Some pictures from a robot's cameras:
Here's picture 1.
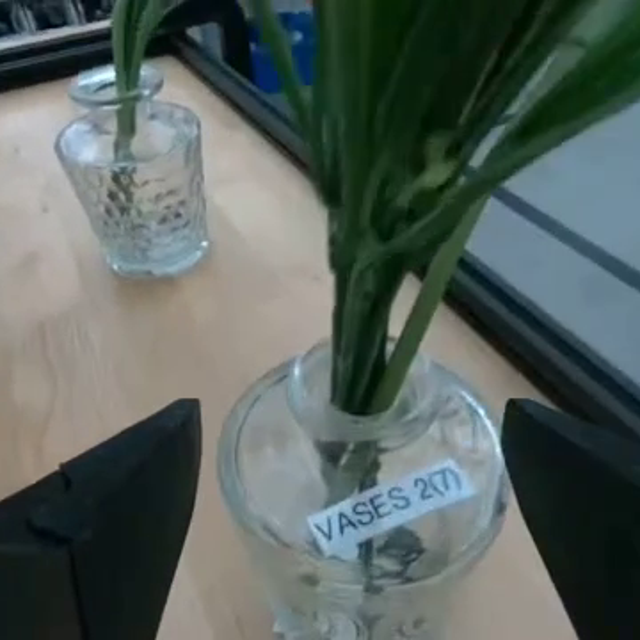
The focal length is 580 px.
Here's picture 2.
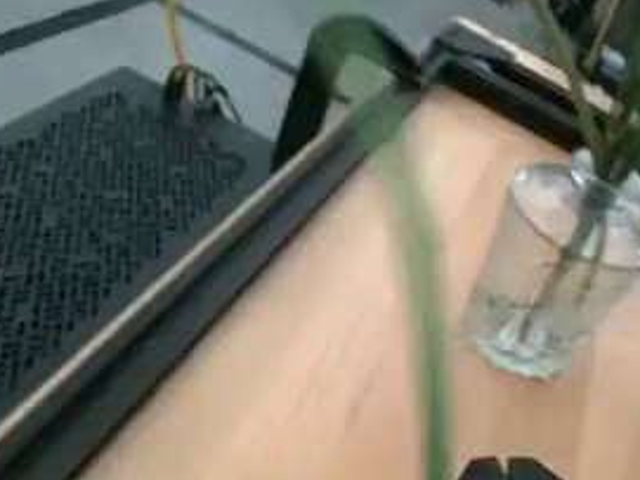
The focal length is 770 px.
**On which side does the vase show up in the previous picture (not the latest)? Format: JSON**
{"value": "left"}

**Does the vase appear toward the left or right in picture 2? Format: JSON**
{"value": "right"}

